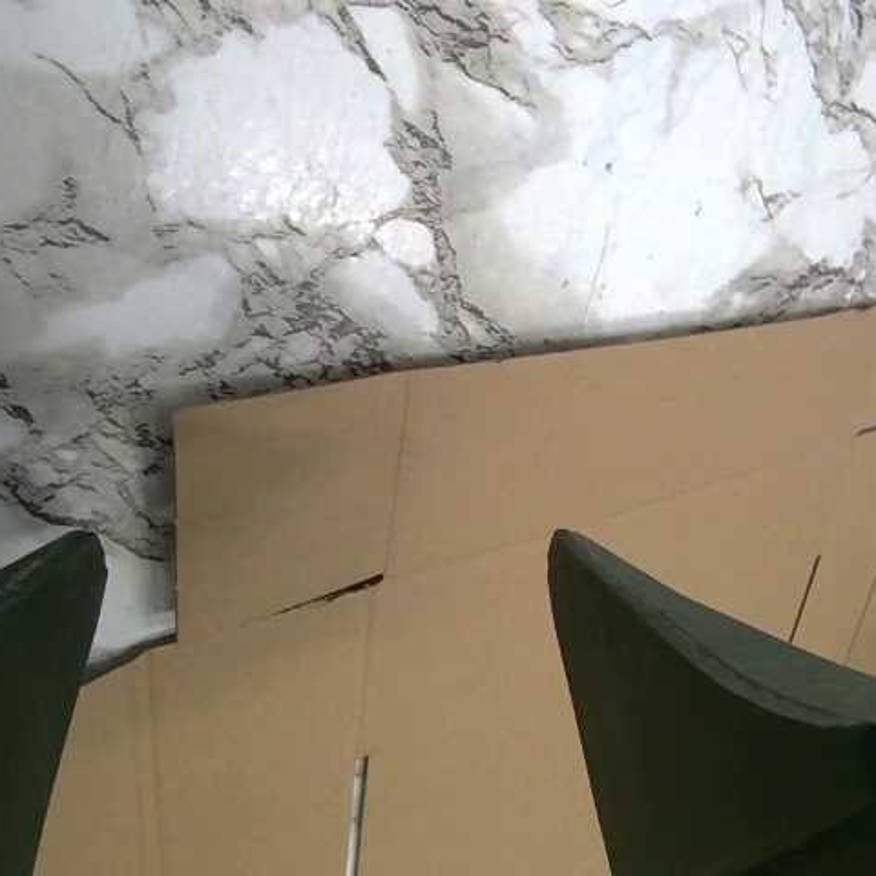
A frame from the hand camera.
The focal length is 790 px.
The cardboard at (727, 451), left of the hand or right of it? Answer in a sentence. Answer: To reach the cardboard at (727, 451), the hand has to go right.
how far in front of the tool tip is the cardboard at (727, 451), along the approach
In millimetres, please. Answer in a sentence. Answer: The fingertips would draw level with the cardboard at (727, 451) after a forward move of 98 mm.
